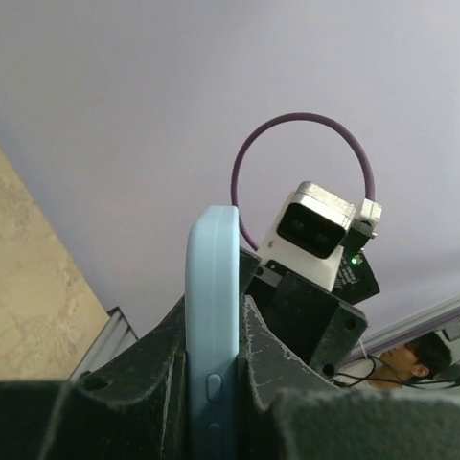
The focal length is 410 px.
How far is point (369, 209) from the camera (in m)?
0.28
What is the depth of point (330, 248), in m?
0.28
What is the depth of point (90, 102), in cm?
74.1
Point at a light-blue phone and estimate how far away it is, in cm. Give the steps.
Position in the image: (213, 243)
Opposite edges: (186, 332), (239, 332)
Apparent span = 239 - 186 = 53 px
Physical span ≈ 1.2 cm
Distance = focal length * physical span / apparent span = 410 * 1.2 / 53 = 9.3 cm
